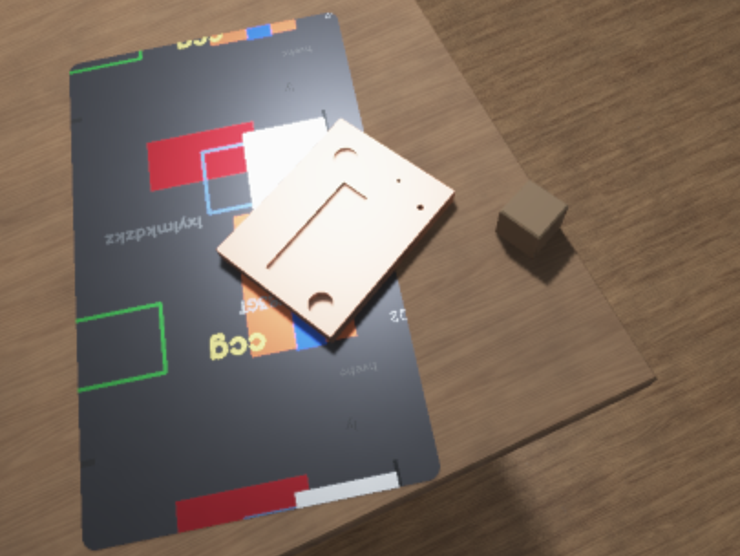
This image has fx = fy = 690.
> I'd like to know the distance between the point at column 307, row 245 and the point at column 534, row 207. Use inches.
6.8
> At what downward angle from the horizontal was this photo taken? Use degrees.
66
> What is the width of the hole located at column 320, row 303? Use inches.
0.8
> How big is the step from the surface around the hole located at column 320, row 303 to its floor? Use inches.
0.3
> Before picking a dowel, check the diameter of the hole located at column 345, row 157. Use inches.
0.8
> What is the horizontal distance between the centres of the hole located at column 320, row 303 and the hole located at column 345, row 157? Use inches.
5.0
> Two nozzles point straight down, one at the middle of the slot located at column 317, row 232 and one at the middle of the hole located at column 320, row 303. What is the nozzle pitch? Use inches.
2.4
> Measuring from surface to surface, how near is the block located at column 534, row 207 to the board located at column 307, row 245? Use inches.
1.7
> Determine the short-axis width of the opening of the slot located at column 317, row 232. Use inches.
1.0
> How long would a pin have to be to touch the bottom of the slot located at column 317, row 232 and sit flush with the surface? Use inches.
0.2
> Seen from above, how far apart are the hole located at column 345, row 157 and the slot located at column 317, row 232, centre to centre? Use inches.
2.8
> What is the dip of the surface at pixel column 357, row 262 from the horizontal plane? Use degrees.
0
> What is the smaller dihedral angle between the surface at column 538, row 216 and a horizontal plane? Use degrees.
0
